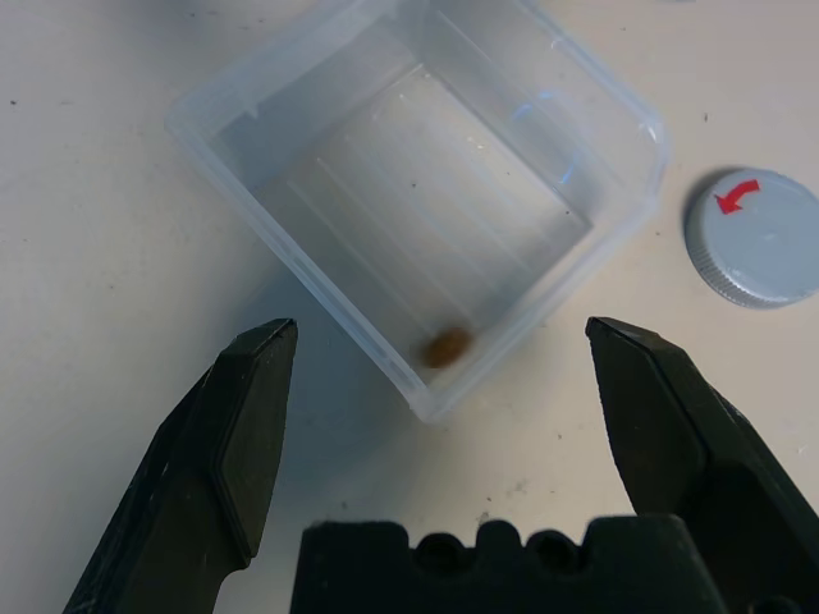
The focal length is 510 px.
If this picture were rotated 90 degrees clockwise, which of the medicine or the cap located at <750, 237> would be further left?
1) the cap
2) the medicine
Answer: 2)
If I poke the cap located at <750, 237> on its left side, will it slide toward the centre of the photo?
1) yes
2) no
Answer: 2)
After trading the spots of the medicine and the cap located at <750, 237>, which way would the medicine have moved in the picture, left or right?
1) left
2) right
Answer: 2)
